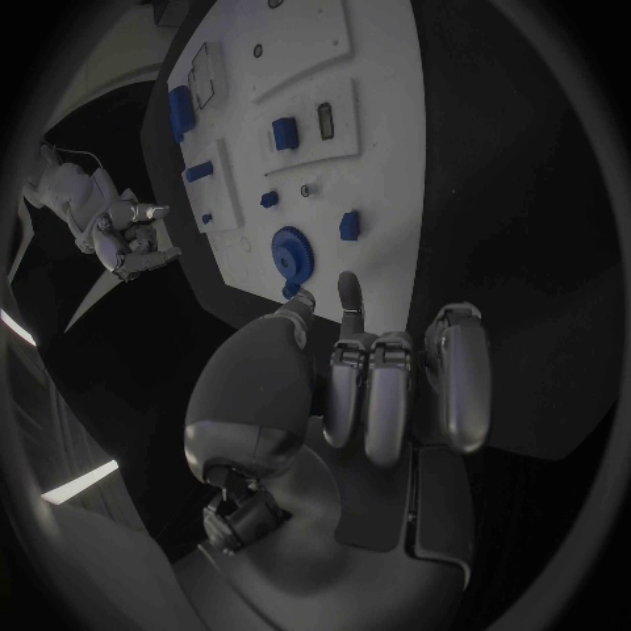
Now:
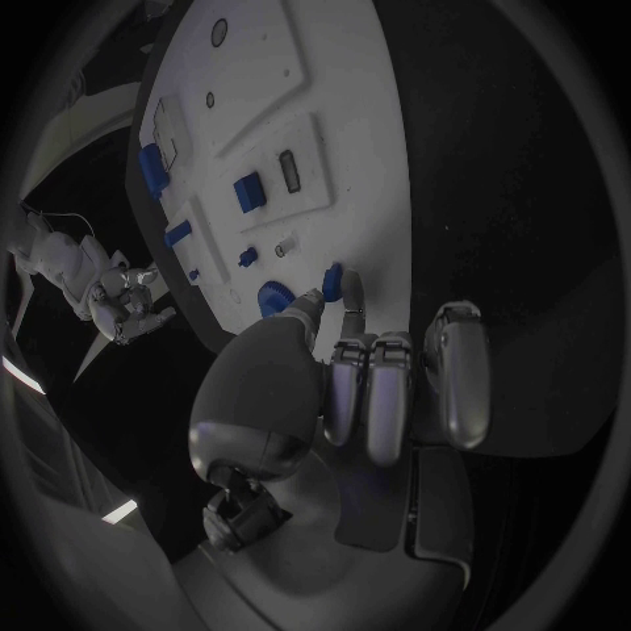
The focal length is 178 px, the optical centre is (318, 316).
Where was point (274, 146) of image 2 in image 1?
[314, 98]
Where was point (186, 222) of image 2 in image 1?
[208, 163]
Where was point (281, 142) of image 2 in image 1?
[322, 95]
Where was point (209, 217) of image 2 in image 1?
[234, 160]
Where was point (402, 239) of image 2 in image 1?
[417, 195]
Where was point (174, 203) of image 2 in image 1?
[196, 145]
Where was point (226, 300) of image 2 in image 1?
[235, 249]
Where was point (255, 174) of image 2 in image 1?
[292, 118]
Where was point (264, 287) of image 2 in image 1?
[281, 231]
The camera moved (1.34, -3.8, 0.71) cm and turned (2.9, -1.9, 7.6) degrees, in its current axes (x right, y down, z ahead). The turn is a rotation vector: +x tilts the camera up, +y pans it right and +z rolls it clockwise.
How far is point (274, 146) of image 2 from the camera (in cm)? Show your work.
Same point in image 1: (314, 98)
Lens distortion: too large to triangulate
Depth ≈ 10.2 cm
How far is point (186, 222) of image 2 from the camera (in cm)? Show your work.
Same point in image 1: (208, 163)
Lens distortion: too large to triangulate
Depth ≈ 18.9 cm
